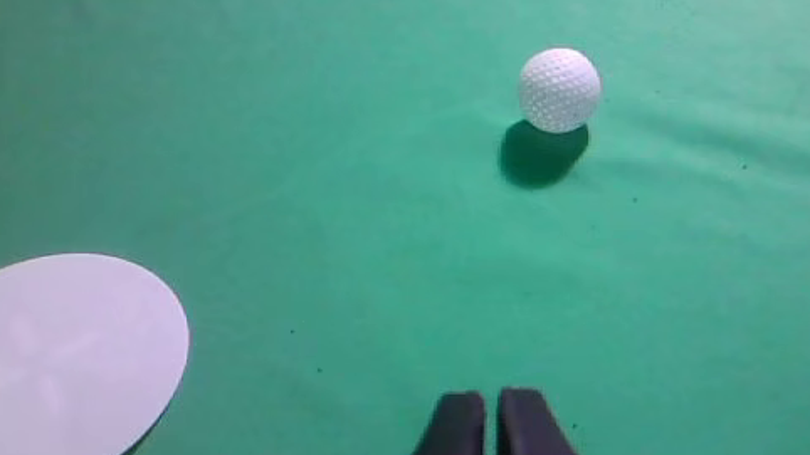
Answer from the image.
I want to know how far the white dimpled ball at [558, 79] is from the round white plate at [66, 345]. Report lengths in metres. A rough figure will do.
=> 0.24m
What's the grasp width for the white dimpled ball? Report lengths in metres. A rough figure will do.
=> 0.04m
